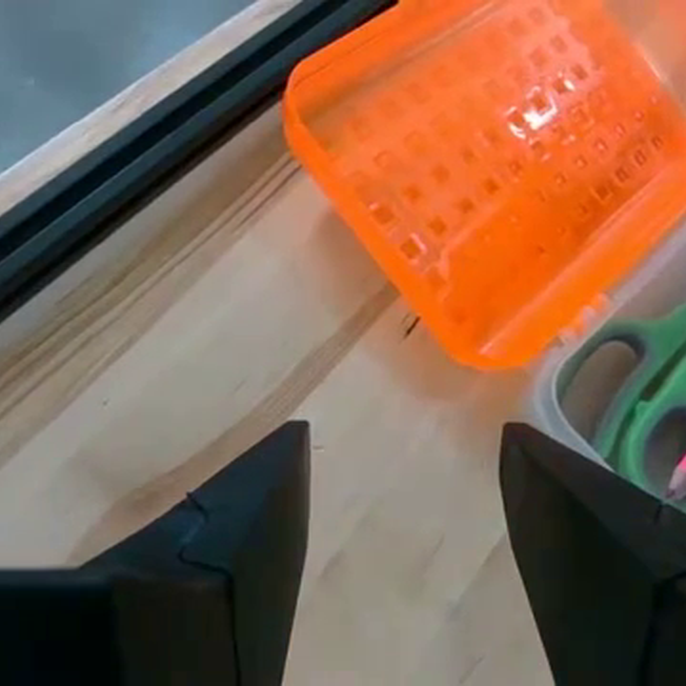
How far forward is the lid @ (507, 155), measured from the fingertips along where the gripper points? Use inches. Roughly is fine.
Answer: 7
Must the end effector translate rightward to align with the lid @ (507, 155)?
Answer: Yes
